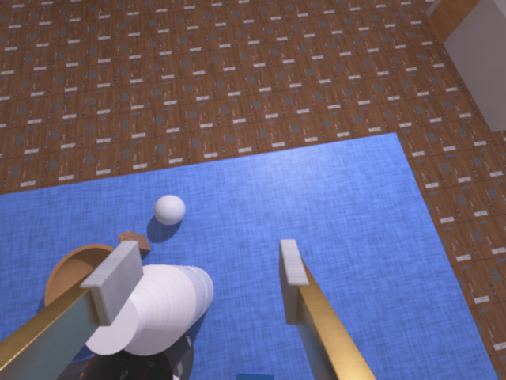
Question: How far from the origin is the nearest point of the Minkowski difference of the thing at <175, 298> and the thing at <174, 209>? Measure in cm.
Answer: 6

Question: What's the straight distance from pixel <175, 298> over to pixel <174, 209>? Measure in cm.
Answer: 15

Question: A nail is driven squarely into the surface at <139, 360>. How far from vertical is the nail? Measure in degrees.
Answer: 0

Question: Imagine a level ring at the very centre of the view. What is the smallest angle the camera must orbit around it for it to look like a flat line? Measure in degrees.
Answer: 72

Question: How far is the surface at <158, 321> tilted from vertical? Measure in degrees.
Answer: 27

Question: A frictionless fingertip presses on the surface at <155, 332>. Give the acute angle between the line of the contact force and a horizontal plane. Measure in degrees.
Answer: 27

